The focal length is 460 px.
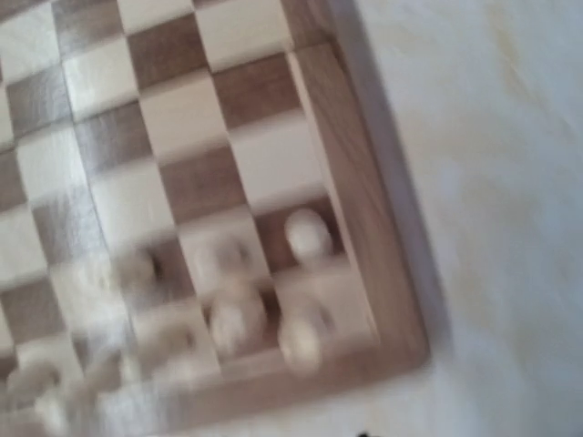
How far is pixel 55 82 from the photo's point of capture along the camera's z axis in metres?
0.181

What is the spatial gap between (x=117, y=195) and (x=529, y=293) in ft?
0.611

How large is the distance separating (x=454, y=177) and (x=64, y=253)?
0.171 metres

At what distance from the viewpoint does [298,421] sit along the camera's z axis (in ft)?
0.679

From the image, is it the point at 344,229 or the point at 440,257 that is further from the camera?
the point at 440,257

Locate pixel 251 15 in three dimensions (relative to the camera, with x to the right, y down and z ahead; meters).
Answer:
(-0.014, -0.080, 0.175)

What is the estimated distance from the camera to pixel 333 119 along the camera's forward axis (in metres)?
0.175

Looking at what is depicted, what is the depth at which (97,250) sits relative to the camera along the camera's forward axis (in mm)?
184

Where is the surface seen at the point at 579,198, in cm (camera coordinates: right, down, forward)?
(13.6, -1.0, 19.4)

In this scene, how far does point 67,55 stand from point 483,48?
0.183 metres

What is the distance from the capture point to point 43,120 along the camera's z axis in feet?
0.599

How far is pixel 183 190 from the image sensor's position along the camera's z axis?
18.0cm

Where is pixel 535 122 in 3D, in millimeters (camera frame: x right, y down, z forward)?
(113, -44, 194)

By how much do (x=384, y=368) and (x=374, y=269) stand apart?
0.132 feet

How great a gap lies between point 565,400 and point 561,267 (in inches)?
2.63

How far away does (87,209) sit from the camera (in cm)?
18.3

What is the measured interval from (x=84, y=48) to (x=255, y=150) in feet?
0.283

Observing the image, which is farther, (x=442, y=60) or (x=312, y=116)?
(x=442, y=60)

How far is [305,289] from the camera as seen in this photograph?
0.587ft

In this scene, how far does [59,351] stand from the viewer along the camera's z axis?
187 mm
